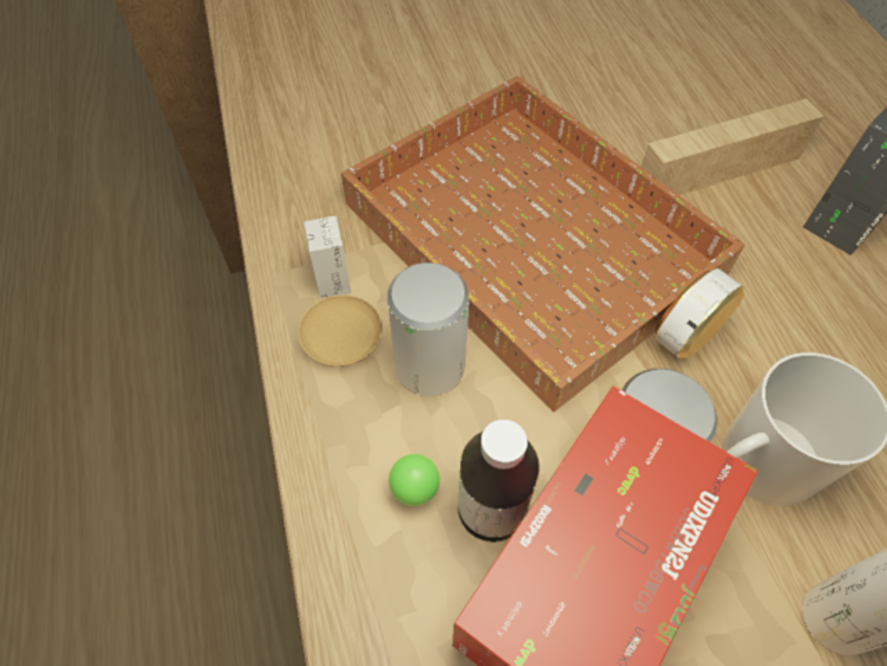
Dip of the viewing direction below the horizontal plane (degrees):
58 degrees
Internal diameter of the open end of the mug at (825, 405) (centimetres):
9 cm
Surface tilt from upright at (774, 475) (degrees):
2 degrees
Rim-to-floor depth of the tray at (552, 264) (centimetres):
4 cm
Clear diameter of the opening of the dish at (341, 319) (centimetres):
8 cm
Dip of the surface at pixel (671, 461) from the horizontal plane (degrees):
0 degrees
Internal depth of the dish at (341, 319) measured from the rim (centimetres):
1 cm
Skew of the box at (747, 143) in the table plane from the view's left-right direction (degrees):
21 degrees
